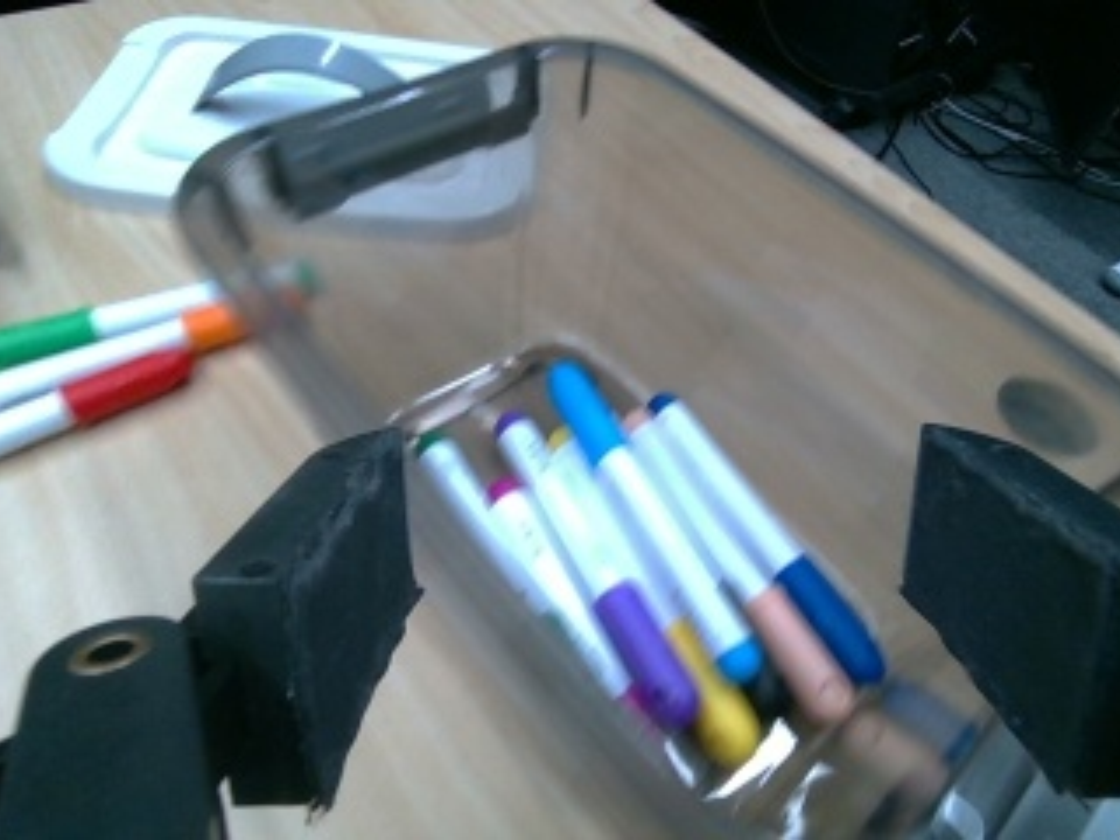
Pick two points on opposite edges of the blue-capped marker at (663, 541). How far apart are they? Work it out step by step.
True size ~ 13.8 cm
Edges: (553, 364), (751, 682)
Size in the image = sqrt((751 - 553)**2 + (682 - 364)**2) = 375 px
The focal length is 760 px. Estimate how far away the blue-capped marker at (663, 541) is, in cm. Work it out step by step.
Distance = focal length * true size / size in the image = 760 * 13.8 / 375 = 28.0 cm
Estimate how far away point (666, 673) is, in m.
0.233
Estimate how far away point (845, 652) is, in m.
0.249
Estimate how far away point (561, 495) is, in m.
0.278
